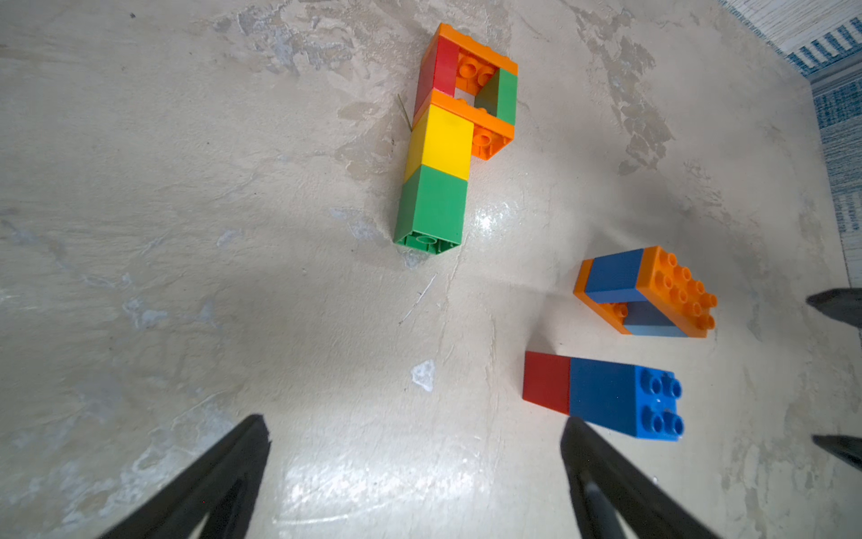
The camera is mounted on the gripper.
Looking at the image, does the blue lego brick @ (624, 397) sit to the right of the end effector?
Yes.
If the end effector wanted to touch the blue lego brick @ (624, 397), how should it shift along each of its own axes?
Right 10.4 centimetres / down 3.7 centimetres / forward 4.3 centimetres.
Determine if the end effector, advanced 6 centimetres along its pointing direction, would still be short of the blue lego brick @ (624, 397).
No.
